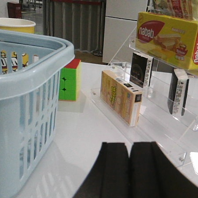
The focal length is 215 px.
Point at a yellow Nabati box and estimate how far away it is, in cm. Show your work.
Position in the image: (172, 36)
Edges: (167, 61), (175, 17)
Span in the image = sqrt((175 - 167)**2 + (61 - 17)**2) = 45 px
Real span ~ 9.1 cm
Distance from the camera = focal length * real span / span in the image = 215 * 9.1 / 45 = 43.5 cm
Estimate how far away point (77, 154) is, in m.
0.39
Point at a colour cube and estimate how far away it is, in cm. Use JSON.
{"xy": [70, 79], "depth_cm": 54.4}
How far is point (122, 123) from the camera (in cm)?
49.8
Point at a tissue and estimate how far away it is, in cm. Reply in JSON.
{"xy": [140, 69], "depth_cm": 50.1}
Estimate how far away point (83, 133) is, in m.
0.45
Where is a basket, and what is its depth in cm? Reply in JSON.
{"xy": [21, 88], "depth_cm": 20.5}
